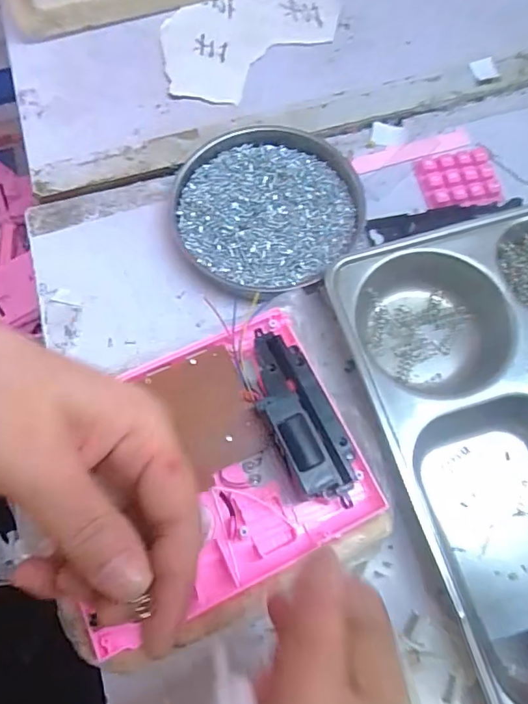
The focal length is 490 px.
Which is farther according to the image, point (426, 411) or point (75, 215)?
point (75, 215)

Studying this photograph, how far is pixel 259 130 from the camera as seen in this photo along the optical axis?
0.381 meters

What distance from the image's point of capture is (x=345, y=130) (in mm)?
404

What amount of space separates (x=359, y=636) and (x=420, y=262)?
0.247 m

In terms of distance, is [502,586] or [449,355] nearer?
[502,586]

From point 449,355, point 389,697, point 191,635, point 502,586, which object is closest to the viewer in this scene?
point 389,697

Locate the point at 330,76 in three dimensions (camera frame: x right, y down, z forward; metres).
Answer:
(0.056, -0.232, 0.418)

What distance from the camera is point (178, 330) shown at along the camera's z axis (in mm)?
348

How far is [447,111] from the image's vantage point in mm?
411

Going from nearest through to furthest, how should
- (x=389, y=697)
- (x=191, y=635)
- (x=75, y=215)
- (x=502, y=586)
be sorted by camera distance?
(x=389, y=697) → (x=191, y=635) → (x=502, y=586) → (x=75, y=215)

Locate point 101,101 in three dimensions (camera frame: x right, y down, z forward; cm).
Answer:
(-13.5, -20.8, 41.0)

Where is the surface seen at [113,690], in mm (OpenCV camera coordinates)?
(-82, 186, 266)

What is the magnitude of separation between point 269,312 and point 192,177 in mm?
137

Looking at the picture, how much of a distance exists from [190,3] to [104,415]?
435mm

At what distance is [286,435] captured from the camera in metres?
0.252

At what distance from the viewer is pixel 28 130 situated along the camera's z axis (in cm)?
40.1

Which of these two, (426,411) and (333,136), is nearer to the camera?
(426,411)

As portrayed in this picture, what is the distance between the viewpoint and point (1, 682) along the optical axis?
35.6cm

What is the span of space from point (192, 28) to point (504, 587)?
497 mm

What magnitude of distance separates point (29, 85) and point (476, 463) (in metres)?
0.455

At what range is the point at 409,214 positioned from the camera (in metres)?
0.369

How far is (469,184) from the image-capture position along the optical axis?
377mm

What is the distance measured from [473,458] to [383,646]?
18.5 cm
